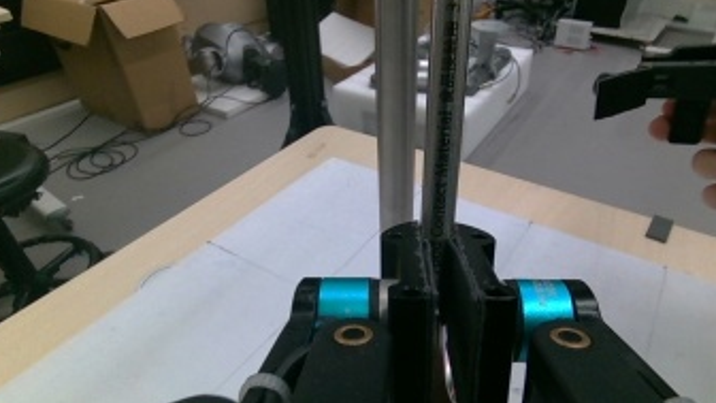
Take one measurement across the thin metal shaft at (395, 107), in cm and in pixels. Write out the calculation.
True span ≈ 1.7 cm
Edge pixels: (378, 107), (414, 107)
Span in pixels = 414 - 378 = 36 px
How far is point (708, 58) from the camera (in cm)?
27.5
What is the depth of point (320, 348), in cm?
6.6
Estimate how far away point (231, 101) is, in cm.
226.6
